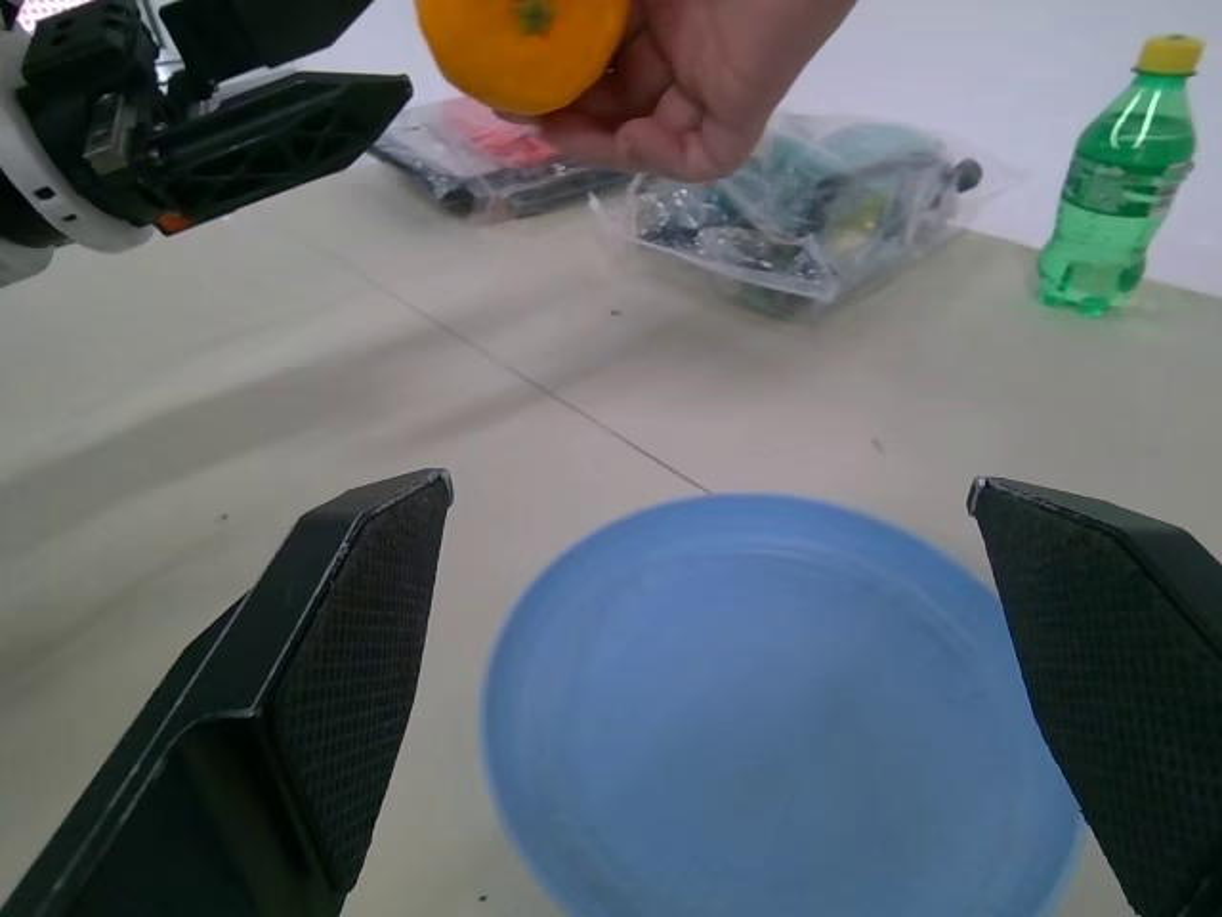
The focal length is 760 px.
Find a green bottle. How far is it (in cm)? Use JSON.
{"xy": [1110, 174], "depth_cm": 45.0}
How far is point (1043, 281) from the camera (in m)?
0.509
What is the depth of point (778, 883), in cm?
22.4
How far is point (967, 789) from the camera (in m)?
0.241
